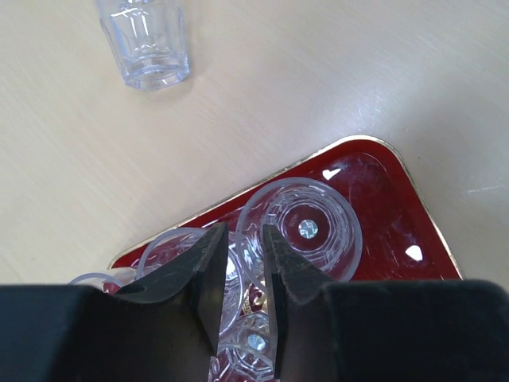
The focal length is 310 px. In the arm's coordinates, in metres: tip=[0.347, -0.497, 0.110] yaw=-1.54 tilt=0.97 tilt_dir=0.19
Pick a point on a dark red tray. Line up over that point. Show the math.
Dark red tray: pixel (406, 246)
Where the gripper would land: (274, 224)
Offset right in the image ≈ 0.091 m
Offset up in the image ≈ -0.015 m
Image right, in the arm's axes = (cos(yaw), sin(yaw)) = (cos(-1.54), sin(-1.54)) = (0.031, -1.000)
Image up, in the arm's axes = (-sin(yaw), cos(yaw)) = (1.000, 0.031)
Move = offset right · image right + offset up · image up = 0.091 · (0.031, -1.000) + (-0.015) · (1.000, 0.031) = (-0.012, -0.091) m
Target = tip + move = (0.347, -0.497) + (-0.012, -0.091) = (0.335, -0.588) m
Distance to move = √((-0.012)² + (-0.091)²) = 0.092 m
Lined up before the move (within 0.02 m)? 0.092 ≥ 0.02, so no
